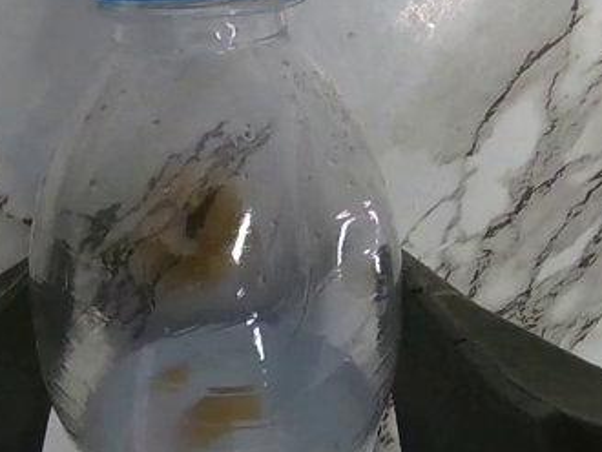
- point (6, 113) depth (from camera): 13.5 cm
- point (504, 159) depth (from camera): 16.4 cm
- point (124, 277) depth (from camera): 11.1 cm
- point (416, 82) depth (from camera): 15.1 cm
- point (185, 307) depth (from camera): 10.9 cm
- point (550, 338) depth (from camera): 18.9 cm
